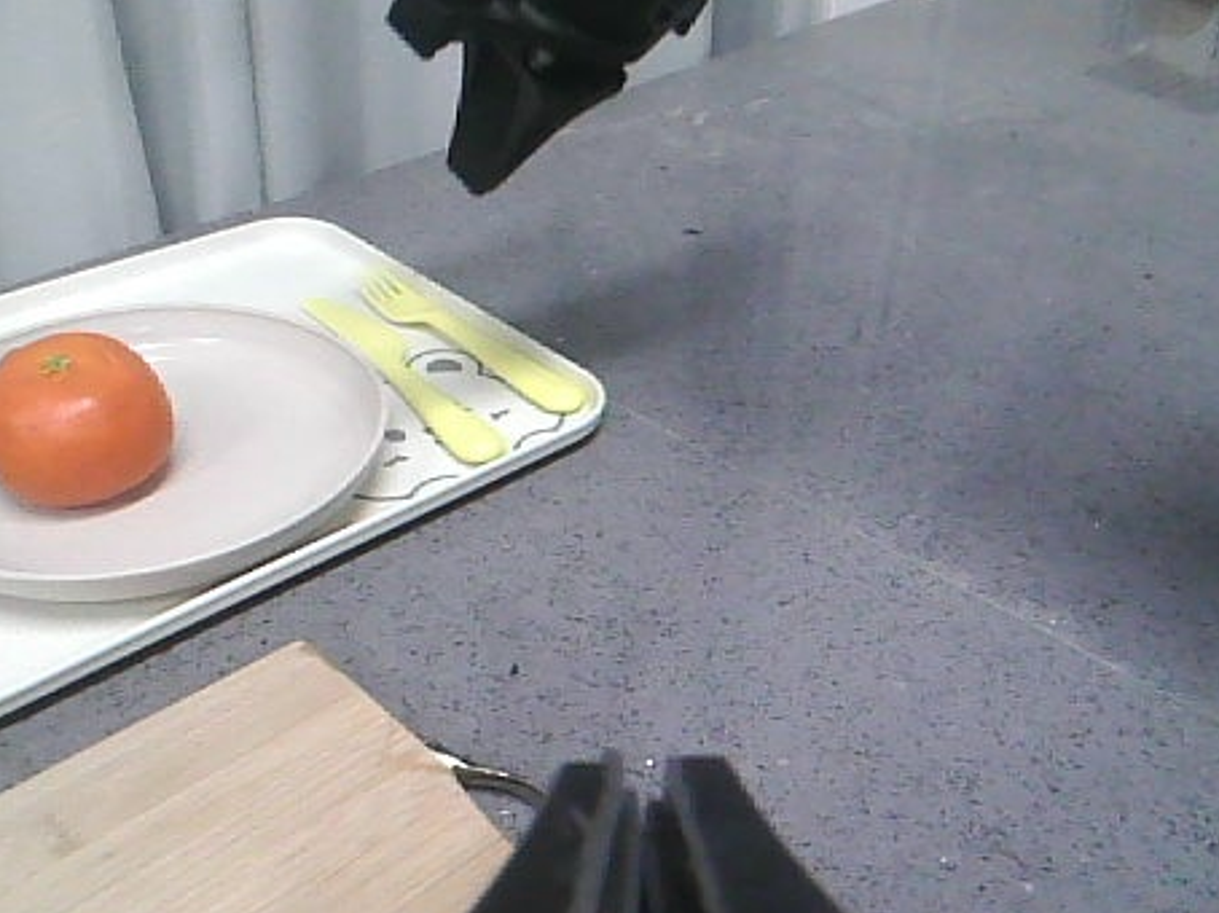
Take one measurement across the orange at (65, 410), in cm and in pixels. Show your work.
Real size ≈ 6.4 cm
Edges: (36, 342), (104, 500)
Size in pixels = √((104 - 36)² + (500 - 342)²) = 172 px
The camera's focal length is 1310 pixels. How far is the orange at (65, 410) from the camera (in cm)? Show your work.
Distance = focal length · real size / size in pixels = 1310 · 6.4 / 172 = 48.7 cm
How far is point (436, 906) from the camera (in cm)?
36.2
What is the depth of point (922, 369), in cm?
64.1
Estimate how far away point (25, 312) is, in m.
0.643
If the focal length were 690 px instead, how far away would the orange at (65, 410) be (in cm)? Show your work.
Distance = focal length · real size / size in pixels = 690 · 6.4 / 172 = 25.7 cm
